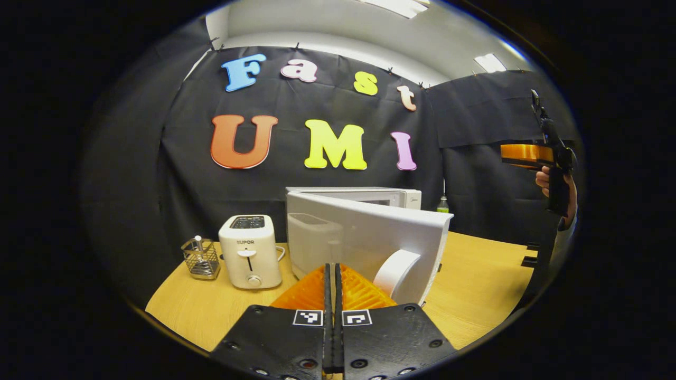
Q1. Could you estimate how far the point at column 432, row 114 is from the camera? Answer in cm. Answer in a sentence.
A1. The depth of the point at column 432, row 114 is 115.1 centimeters.

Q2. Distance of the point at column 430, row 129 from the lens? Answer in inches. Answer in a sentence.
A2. The camera sees the point at column 430, row 129 at a depth of 43.7 inches.

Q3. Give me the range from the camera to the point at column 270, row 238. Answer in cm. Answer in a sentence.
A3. From the lens, the point at column 270, row 238 is about 31.4 centimeters away.

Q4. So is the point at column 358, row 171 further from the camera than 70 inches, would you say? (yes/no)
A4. No.

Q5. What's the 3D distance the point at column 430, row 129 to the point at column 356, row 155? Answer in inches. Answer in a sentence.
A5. The estimated distance from the point at column 356, row 155 to the point at column 430, row 129 is 30.5 inches.

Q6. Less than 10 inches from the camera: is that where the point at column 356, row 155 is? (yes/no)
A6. No.

